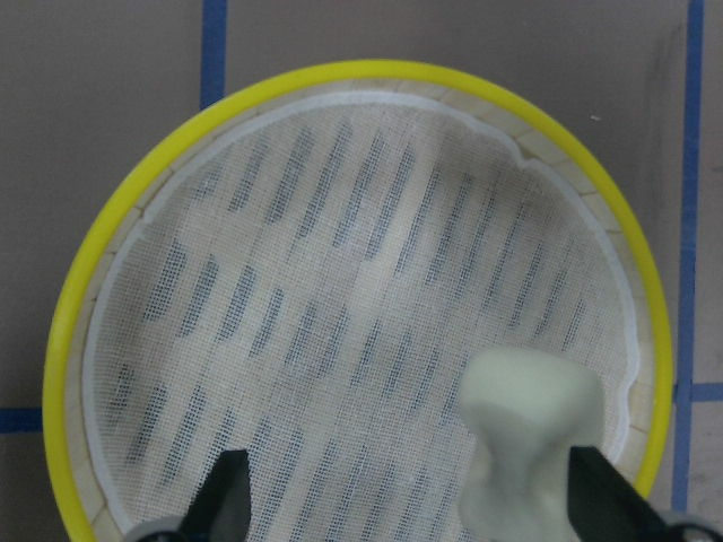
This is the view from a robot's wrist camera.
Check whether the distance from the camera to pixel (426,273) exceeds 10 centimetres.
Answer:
yes
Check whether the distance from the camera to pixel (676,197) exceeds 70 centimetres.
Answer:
no
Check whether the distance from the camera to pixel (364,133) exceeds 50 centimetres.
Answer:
no
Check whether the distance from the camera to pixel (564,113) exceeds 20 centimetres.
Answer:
yes
